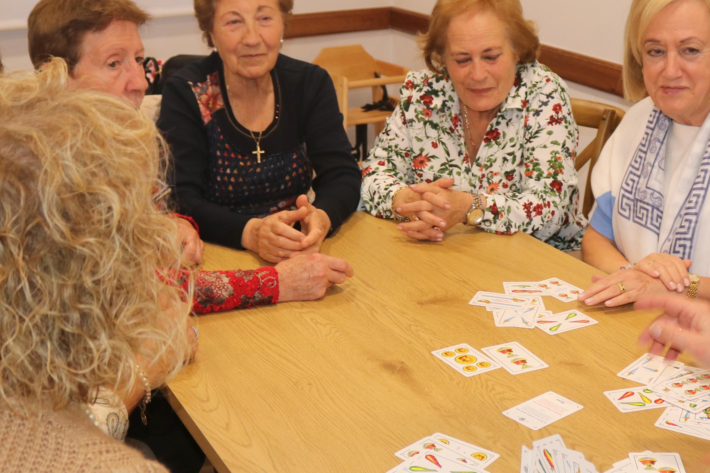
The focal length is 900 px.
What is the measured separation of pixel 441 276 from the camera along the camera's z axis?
2.37 metres

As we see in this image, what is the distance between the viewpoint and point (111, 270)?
1090mm

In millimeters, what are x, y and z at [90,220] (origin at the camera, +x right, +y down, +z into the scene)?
(-307, -18, 1083)

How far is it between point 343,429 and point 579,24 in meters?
3.47

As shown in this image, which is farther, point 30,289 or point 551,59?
point 551,59

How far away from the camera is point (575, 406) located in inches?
67.4

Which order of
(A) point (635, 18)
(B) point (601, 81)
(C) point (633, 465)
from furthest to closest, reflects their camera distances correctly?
(B) point (601, 81), (A) point (635, 18), (C) point (633, 465)

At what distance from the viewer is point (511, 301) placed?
85.9 inches

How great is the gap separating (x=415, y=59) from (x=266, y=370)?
4.44 m

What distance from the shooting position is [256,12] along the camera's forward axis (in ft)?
9.33

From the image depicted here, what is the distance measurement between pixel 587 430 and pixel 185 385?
81cm

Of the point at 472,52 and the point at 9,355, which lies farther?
the point at 472,52

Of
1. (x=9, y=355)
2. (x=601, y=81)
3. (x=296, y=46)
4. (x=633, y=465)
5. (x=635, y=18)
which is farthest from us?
(x=296, y=46)

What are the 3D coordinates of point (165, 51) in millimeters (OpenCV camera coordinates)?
(-1143, -1126, 5626)

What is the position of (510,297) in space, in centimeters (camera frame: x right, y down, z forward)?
(39, 15, 221)

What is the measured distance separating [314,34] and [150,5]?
113 centimetres

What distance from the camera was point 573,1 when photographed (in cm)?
460

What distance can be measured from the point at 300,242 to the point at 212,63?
812 millimetres

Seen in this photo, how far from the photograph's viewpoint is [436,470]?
1.52 m

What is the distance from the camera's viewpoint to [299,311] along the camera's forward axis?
7.18 feet

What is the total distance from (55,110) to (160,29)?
4.61 metres

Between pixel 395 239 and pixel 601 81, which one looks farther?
pixel 601 81

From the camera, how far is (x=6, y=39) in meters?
5.20
